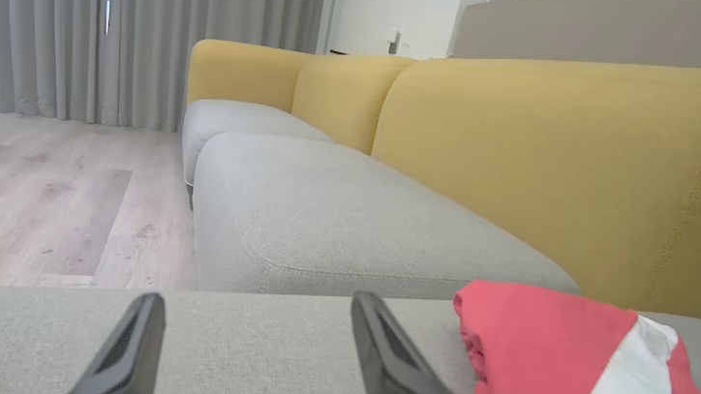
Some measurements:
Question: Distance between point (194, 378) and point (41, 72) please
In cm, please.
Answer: Straight line: 358.7 cm.

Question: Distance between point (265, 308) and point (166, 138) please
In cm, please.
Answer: Straight line: 298.3 cm.

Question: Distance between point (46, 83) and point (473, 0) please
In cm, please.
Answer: Straight line: 277.2 cm.

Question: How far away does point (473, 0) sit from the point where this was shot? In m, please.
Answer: Depth: 1.979 m.

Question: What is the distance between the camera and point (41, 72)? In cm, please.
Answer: I'd say 306.7 cm.

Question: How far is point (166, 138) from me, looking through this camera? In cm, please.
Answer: Its depth is about 311.0 cm.

